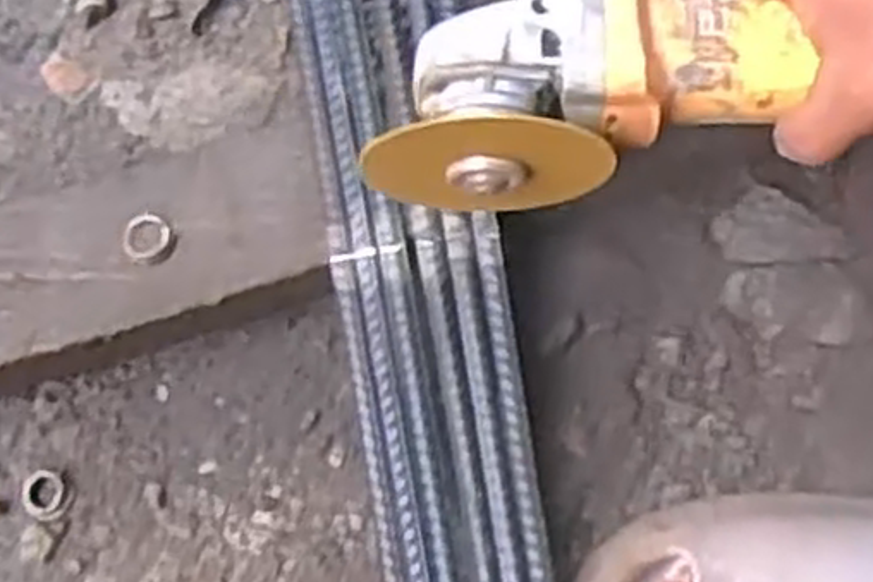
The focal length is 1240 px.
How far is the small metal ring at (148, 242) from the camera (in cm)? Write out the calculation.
Edges: (121, 239), (176, 239)
Real size: about 2.4 cm
Size in pixels = 176 - 121 = 55 px
Distance from the camera = focal length * real size / size in pixels = 1240 * 2.4 / 55 = 54.1 cm
